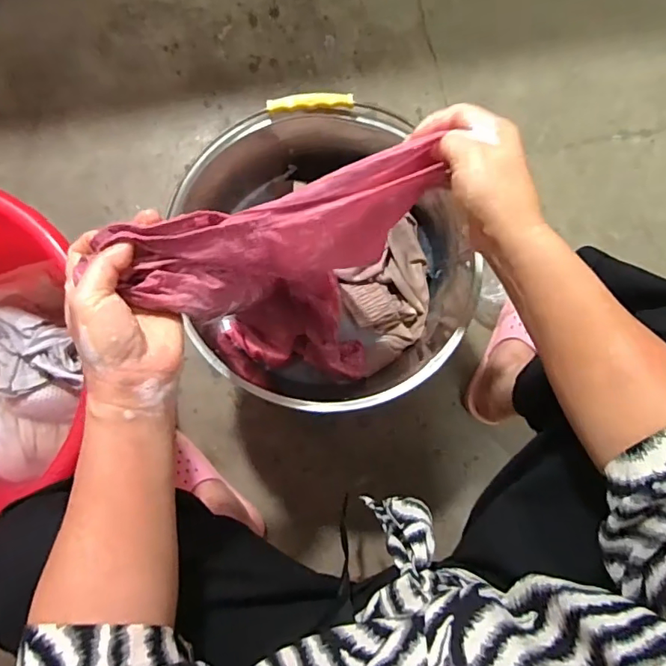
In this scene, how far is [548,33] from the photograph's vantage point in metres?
0.856

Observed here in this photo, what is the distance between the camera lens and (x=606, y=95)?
84.3 centimetres

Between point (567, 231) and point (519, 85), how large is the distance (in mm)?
261

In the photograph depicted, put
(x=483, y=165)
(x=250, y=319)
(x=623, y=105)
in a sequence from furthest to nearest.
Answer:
(x=623, y=105) > (x=250, y=319) > (x=483, y=165)

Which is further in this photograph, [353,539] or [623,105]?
[623,105]

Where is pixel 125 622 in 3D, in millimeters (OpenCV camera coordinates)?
(-129, 181, 310)

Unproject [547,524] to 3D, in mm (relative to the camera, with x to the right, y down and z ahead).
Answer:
(189, 169, 439)

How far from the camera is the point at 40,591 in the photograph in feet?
1.055

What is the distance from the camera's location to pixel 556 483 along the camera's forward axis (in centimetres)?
43.6

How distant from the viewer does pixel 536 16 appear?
0.855 m

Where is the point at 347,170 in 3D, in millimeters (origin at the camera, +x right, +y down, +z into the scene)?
(11, -122, 372)

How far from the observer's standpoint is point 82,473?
0.328 meters

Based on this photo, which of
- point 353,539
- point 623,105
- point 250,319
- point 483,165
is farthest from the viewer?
point 623,105

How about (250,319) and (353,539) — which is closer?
(250,319)

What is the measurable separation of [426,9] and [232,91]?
1.168 feet

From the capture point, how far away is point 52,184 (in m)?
0.801

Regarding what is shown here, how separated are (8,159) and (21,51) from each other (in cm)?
21.0

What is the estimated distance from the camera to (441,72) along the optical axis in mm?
840

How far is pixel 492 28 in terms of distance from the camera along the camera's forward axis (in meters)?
0.848

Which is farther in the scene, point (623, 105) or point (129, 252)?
point (623, 105)

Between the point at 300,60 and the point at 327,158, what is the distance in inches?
12.35

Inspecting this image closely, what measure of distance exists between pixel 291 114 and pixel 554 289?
34.8cm

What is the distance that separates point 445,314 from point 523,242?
28.3cm
